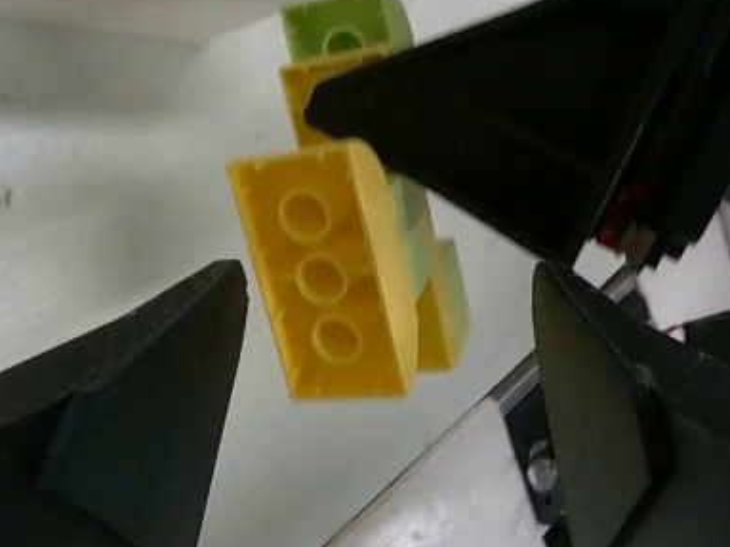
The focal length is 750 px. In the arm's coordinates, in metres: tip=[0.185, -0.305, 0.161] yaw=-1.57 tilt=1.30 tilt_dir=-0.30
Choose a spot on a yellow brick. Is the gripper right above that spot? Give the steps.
Yellow brick: at (319, 214)
Where the gripper would land: (302, 292)
Offset right in the image ≈ -0.002 m
Offset up in the image ≈ 0.016 m
Image right, in the arm's axes = (cos(yaw), sin(yaw)) = (cos(-1.57), sin(-1.57)) = (0.001, -1.000)
Image up, in the arm's axes = (-sin(yaw), cos(yaw)) = (1.000, 0.001)
Move = offset right × image right + offset up × image up = -0.002 × (0.001, -1.000) + 0.016 × (1.000, 0.001) = (0.016, 0.002) m
Goal = tip + move = (0.185, -0.305) + (0.016, 0.002) = (0.201, -0.303) m
Distance to move = √(0.016² + 0.002²) = 0.016 m
Lined up (within 0.02 m)? 0.016 < 0.02, so yes
